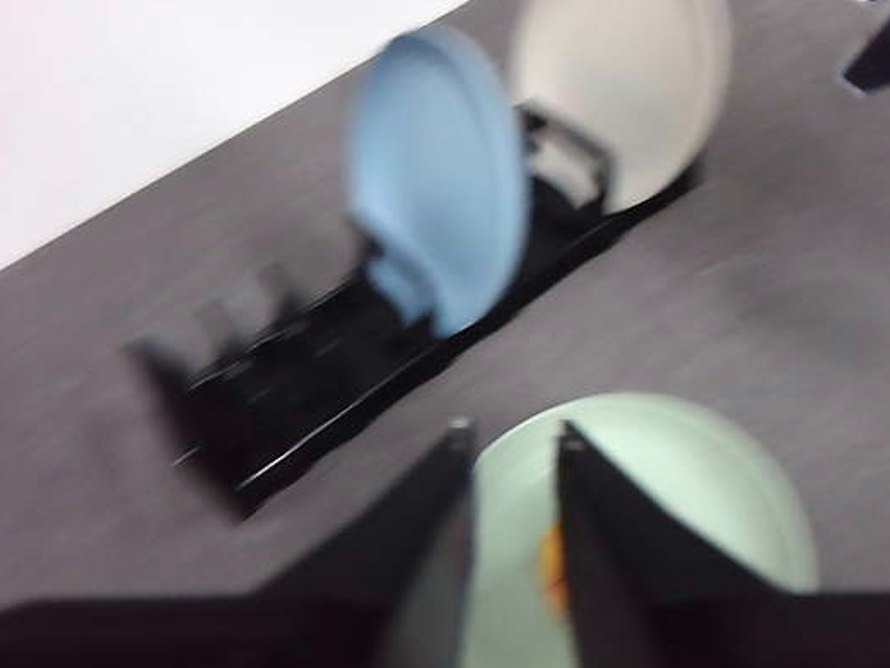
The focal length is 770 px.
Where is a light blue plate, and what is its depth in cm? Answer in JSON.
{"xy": [436, 169], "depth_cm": 54.5}
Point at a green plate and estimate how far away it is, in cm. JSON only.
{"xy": [690, 458], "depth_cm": 45.1}
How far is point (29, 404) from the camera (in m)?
0.62
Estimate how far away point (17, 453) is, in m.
0.59
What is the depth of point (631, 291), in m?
0.56
